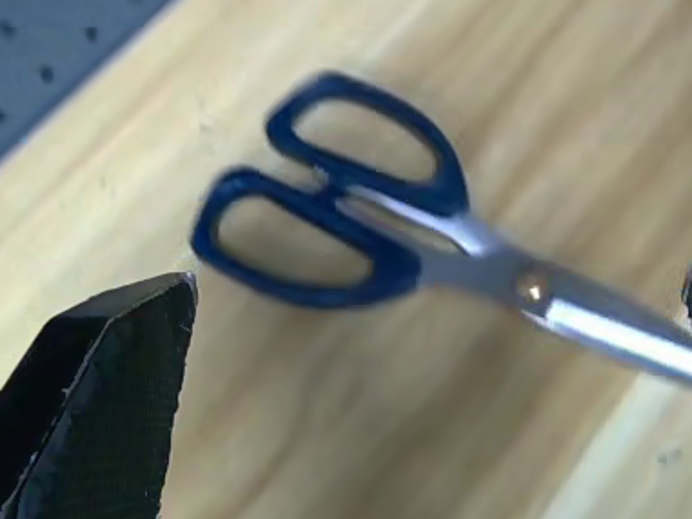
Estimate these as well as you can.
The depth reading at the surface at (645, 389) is 18 cm.
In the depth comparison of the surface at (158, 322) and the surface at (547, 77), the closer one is the surface at (158, 322).
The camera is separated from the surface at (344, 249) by 23 cm.
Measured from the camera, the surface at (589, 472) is 18 cm away.
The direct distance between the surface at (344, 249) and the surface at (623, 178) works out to 9 cm.
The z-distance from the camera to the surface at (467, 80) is 25 cm.
